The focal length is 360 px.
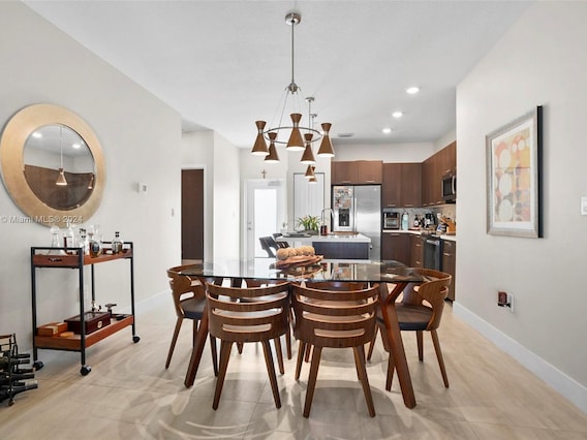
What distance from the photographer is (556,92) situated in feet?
8.09

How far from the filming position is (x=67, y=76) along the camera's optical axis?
119 inches

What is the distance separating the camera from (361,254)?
471 centimetres

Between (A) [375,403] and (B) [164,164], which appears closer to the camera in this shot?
(A) [375,403]

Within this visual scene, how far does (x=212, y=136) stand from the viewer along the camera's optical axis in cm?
642

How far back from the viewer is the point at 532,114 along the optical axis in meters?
2.69

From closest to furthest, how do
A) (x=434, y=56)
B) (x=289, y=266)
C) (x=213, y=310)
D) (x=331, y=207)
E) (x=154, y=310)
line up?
1. (x=213, y=310)
2. (x=289, y=266)
3. (x=434, y=56)
4. (x=154, y=310)
5. (x=331, y=207)

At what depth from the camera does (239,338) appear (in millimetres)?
2092

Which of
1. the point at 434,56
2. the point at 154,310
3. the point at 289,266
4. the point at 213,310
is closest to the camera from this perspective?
the point at 213,310

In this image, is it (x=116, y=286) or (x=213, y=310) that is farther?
(x=116, y=286)

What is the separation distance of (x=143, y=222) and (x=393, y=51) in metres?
3.25

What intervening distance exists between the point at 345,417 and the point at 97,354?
82.8 inches

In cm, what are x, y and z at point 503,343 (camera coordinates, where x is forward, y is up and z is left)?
(312, -104, -177)

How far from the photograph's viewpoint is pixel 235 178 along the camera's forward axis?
769cm

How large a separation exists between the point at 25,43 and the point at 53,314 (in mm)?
2103

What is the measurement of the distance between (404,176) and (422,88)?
301 centimetres

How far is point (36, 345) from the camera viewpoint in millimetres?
2627

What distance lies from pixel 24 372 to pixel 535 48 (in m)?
4.17

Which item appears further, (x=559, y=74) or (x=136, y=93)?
(x=136, y=93)

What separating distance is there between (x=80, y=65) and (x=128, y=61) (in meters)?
0.47

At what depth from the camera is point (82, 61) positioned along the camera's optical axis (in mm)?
3188

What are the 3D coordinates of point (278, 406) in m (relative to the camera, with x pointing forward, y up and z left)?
(2.11, -1.09, 0.09)

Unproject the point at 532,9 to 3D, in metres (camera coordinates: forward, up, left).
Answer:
(2.71, 1.53, -1.74)
